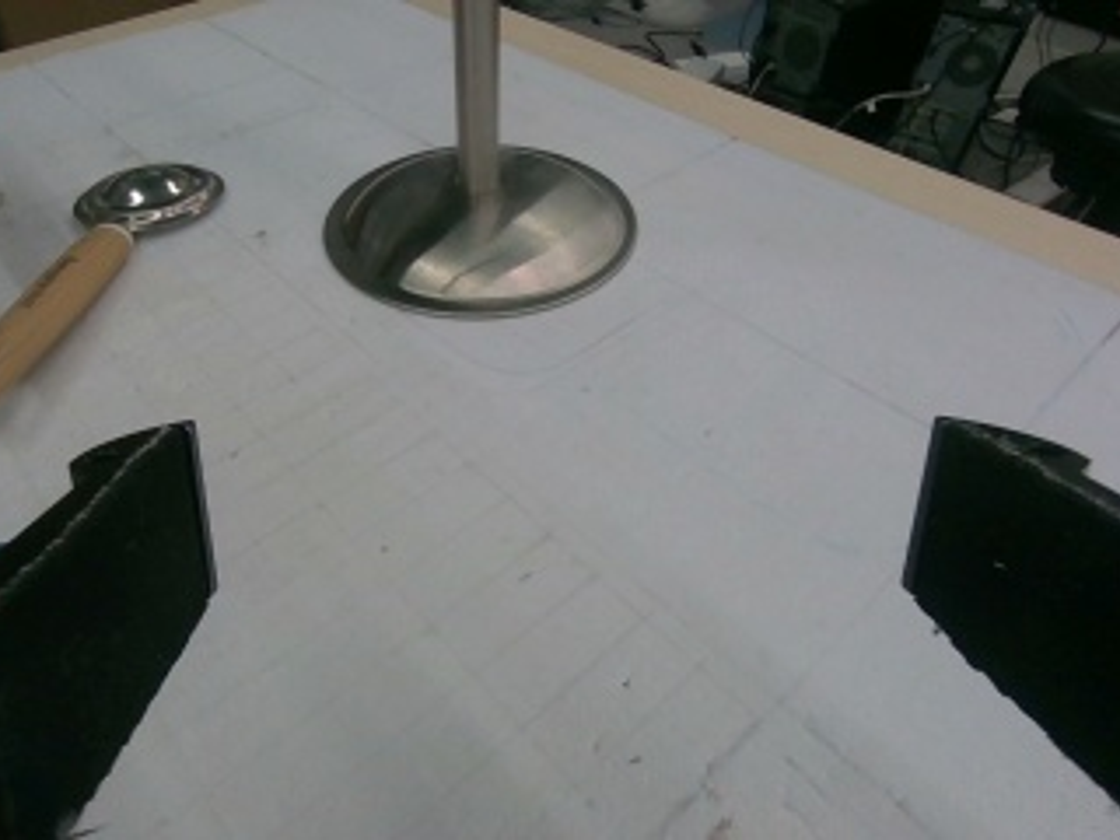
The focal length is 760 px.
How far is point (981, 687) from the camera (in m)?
0.202
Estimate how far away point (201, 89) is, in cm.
48.1
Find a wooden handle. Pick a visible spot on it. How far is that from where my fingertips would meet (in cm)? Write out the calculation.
Where the fingertips would meet: at (535, 463), depth ≈ 11.2 cm
Wooden handle: at (40, 316), depth ≈ 28.8 cm
Forward = object depth − fingertip depth = 28.8 − 11.2 = 17.6 cm
Right of the fingertips ≈ -17.5 cm
Down from the fingertips ≈ -4.5 cm
Total distance = √(forward² + right² + down²) = √(17.6² + (-17.5)² + (-4.5)²) = 25.2 cm
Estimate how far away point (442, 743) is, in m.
0.195
